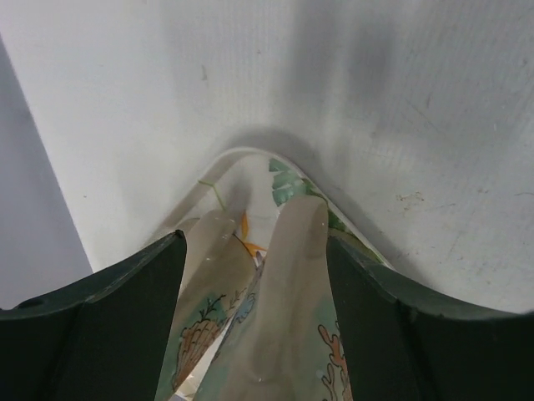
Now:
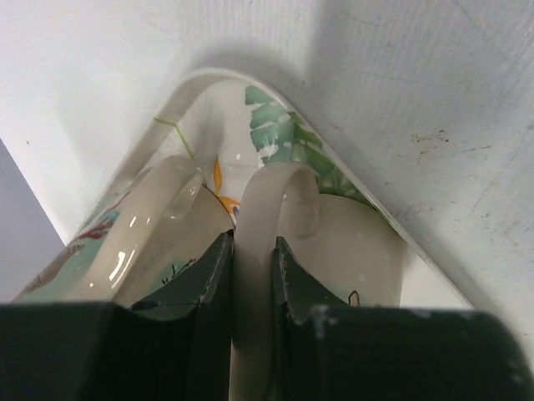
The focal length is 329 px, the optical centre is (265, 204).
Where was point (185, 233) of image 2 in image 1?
[218, 272]
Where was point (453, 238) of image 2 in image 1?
[438, 277]
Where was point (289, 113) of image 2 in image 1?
[302, 179]
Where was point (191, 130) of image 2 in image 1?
[225, 190]
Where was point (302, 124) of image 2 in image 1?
[312, 187]
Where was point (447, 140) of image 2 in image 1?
[423, 199]
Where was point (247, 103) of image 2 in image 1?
[270, 170]
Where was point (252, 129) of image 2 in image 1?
[273, 190]
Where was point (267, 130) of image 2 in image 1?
[285, 191]
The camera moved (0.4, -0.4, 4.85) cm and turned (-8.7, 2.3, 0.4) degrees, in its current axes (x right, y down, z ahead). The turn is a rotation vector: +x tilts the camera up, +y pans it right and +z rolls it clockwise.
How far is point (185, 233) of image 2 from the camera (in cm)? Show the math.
Same point in image 1: (218, 272)
Lens distortion: small
Corrected for the turn = (218, 272) rotated by (8.7, -2.3, -0.4) degrees = (206, 222)
Shift in x = 206 - 185 = 21 px
Pixels from centre = 206 - 265 = -59 px
Depth = (focal length × move right - pixels from centre × move ahead) / shift = (329 × 0.4 - (-59) × 4.85) / 21 = (131.6 - (-286.15)) / 21 = 417.75 / 21 = 19.9 cm
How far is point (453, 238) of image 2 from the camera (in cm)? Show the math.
Same point in image 1: (438, 277)
Lens distortion: small
Corrected for the turn = (438, 277) rotated by (8.7, -2.3, -0.4) degrees = (418, 224)
Shift in x = 418 - 453 = -35 px
Pixels from centre = 418 - 265 = 153 px
Depth = (focal length × move right - pixels from centre × move ahead) / shift = (329 × 0.4 - 153 × 4.85) / (-35) = (131.6 - 742.05) / (-35) = -610.45 / (-35) = 17.4 cm
